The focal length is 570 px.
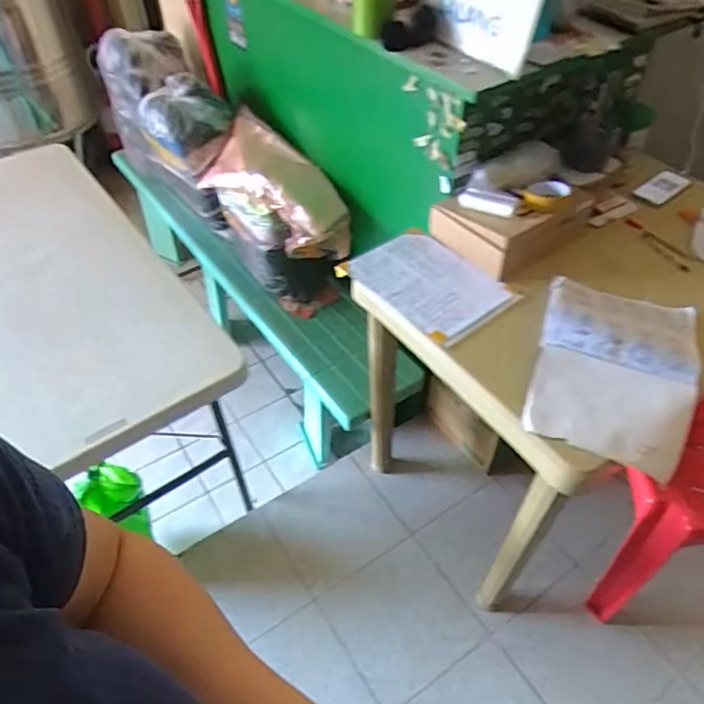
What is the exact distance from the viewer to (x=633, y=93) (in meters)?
1.387

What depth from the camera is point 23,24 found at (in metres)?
1.795

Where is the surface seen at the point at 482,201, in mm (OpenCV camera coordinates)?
(253, -292, 1116)

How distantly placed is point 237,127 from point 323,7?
436mm

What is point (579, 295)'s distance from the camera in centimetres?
101.6

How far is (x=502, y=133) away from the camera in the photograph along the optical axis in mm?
1139

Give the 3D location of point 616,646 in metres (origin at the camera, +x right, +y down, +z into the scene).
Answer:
(0.609, 0.677, 1.318)

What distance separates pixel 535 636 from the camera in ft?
4.359

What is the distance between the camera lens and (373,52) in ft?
3.402

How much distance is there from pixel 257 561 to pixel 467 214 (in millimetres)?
978

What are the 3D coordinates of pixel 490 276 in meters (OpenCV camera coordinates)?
(0.266, -0.146, 1.104)

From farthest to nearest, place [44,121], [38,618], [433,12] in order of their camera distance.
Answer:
[44,121]
[433,12]
[38,618]

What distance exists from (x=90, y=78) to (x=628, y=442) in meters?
2.346

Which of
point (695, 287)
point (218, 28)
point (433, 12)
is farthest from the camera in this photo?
point (218, 28)

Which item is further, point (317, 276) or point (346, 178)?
point (346, 178)

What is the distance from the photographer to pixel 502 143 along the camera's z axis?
1.177m

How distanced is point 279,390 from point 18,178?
0.977 meters

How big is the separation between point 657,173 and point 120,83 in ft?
4.734

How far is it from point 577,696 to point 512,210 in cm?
104.9

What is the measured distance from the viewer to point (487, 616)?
1.351 m

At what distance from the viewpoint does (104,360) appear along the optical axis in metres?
1.187

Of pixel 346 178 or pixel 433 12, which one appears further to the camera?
pixel 346 178
